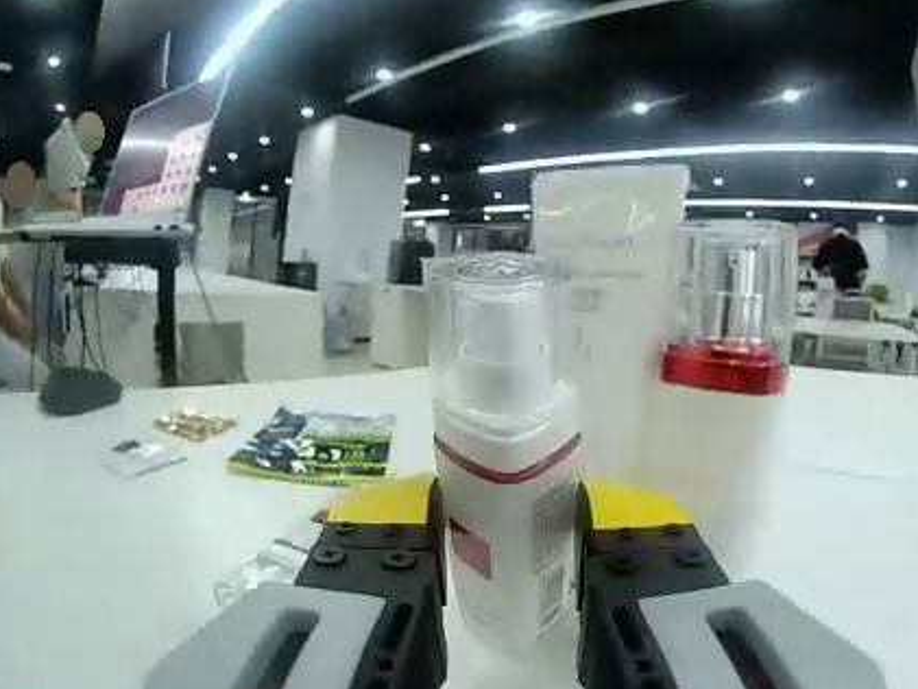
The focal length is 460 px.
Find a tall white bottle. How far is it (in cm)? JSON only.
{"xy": [504, 406], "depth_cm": 9.3}
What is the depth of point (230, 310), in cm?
164.8
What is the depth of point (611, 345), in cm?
14.4
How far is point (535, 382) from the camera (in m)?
0.094
